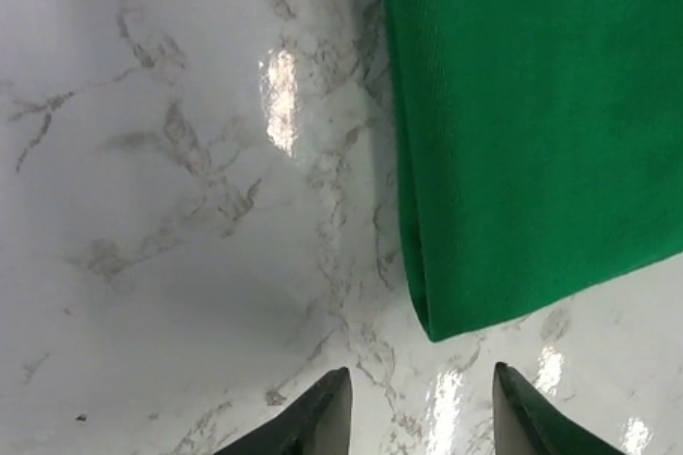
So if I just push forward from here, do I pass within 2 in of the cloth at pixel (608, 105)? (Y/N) N
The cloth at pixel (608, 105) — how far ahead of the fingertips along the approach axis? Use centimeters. 5.1 cm
